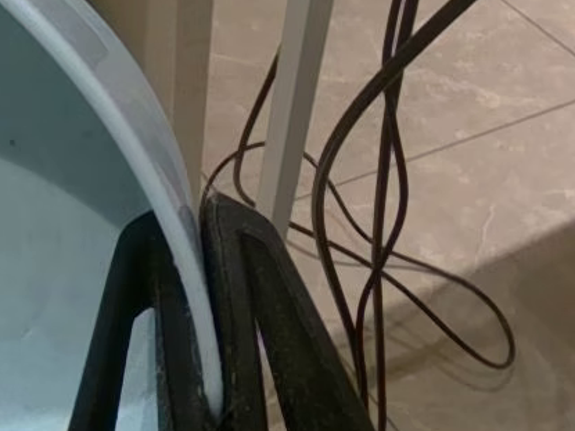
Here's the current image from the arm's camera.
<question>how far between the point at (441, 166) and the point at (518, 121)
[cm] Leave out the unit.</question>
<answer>15</answer>
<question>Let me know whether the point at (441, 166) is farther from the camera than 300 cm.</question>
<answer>No.</answer>
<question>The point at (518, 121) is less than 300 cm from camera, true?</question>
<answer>Yes.</answer>
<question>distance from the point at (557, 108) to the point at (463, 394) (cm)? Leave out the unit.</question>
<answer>51</answer>
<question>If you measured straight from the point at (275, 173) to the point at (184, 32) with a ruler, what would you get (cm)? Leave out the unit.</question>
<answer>25</answer>
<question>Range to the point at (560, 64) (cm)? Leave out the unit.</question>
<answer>137</answer>
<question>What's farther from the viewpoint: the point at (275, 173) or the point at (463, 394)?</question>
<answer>point at (463, 394)</answer>
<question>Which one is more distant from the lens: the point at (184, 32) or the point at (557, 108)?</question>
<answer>point at (557, 108)</answer>
